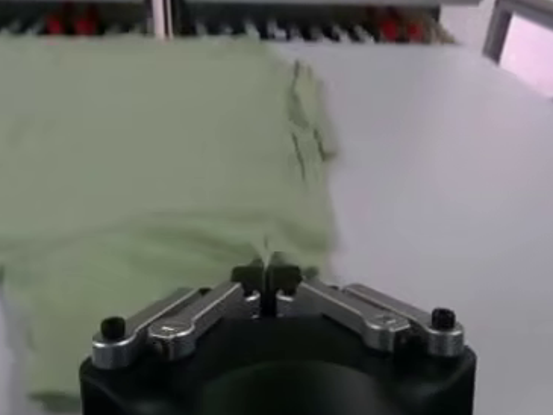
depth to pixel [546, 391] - 23 cm
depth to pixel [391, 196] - 38 cm
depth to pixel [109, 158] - 40 cm
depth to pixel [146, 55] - 61 cm
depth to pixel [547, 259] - 32 cm
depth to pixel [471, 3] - 148 cm
